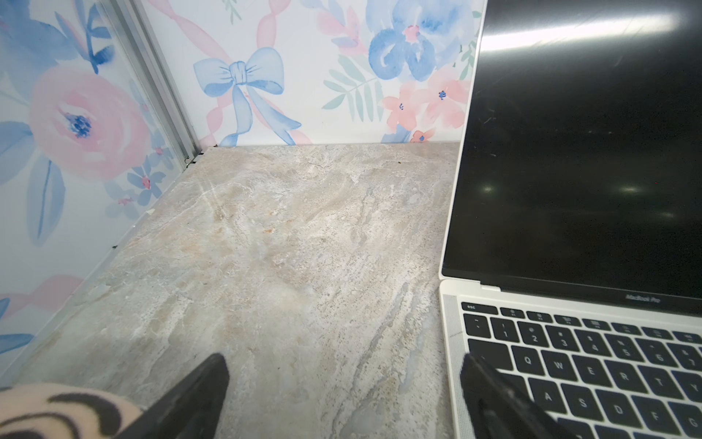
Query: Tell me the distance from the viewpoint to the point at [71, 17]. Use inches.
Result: 10.8 inches
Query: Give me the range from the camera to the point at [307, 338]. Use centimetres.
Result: 18.9 centimetres
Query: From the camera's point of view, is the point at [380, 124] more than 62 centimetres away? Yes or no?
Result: No
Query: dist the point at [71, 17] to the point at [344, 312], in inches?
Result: 16.7 inches
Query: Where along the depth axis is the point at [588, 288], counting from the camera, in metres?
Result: 0.191 metres
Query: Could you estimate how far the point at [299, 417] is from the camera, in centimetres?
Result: 15.4 centimetres
